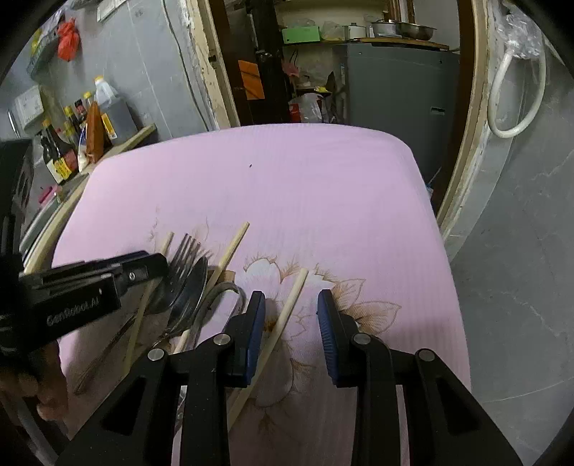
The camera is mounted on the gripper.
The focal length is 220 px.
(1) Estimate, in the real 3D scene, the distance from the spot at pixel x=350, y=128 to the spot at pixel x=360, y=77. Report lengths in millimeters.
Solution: 653
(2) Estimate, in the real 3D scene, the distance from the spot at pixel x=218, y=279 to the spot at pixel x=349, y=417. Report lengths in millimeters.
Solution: 117
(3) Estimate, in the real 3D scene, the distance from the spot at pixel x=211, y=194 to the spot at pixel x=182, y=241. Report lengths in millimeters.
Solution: 55
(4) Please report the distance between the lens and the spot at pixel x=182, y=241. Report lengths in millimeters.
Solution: 171
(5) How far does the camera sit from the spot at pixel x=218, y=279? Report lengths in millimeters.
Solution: 144
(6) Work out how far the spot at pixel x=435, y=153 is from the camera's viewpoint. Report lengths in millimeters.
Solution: 808
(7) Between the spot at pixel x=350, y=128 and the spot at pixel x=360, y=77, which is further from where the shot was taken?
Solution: spot at pixel x=360, y=77
